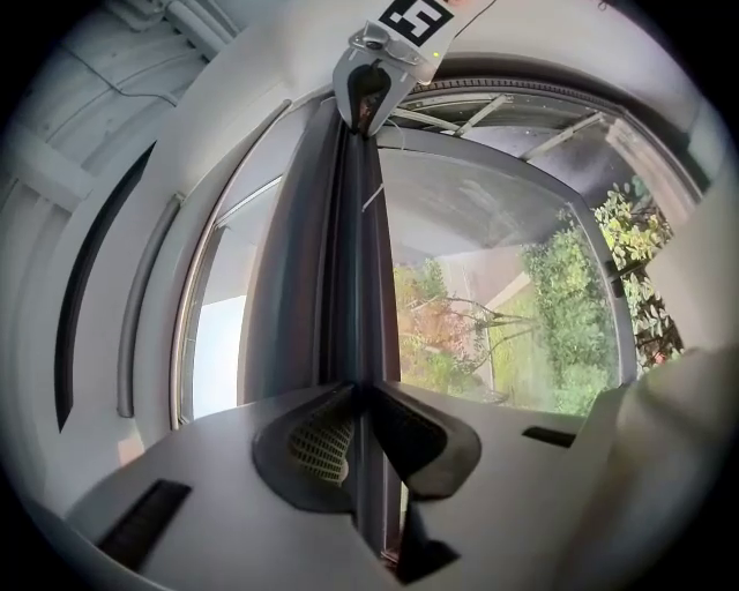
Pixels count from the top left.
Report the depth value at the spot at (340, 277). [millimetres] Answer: 126 millimetres
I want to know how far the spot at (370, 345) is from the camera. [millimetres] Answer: 117 millimetres
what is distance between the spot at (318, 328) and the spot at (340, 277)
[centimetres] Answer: 3.9 centimetres
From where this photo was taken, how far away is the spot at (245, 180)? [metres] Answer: 0.399 metres
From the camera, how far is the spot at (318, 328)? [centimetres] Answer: 11.4 centimetres
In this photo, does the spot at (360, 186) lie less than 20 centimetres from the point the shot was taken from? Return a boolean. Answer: true
